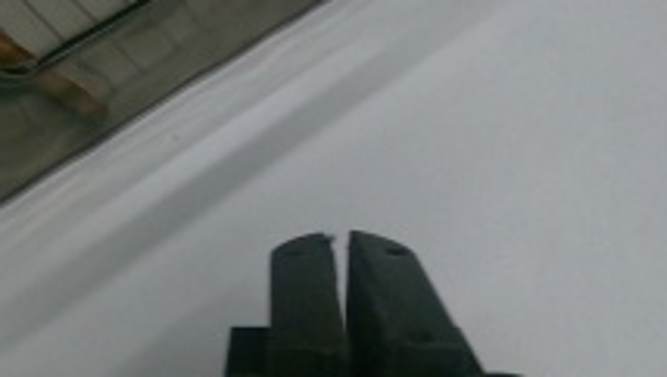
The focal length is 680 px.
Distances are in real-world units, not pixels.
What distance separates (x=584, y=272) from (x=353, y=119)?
6.4 cm

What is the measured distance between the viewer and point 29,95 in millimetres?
134

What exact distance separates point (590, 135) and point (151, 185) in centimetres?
10.7

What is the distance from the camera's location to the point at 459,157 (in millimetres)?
166

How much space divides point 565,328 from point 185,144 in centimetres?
9.5

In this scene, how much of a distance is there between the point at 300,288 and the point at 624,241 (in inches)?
3.85

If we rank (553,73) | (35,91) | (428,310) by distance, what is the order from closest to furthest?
(428,310)
(35,91)
(553,73)

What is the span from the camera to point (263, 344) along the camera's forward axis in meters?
0.083

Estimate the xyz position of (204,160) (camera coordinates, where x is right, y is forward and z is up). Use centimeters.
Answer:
(-3.1, 16.1, 0.7)

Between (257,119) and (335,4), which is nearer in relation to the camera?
(257,119)

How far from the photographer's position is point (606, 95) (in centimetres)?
17.9

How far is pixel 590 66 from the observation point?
0.184 m

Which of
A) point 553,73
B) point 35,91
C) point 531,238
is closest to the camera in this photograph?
point 35,91

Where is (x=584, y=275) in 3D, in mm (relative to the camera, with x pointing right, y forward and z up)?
(54, 151, -19)

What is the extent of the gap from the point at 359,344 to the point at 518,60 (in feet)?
0.400

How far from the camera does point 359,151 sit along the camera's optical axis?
6.52 inches

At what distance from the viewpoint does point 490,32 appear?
0.189 meters

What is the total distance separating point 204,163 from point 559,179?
84 millimetres

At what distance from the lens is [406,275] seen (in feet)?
0.291

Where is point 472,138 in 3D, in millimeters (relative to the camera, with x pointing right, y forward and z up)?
(33, 169, 12)

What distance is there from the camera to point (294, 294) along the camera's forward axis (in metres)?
0.085
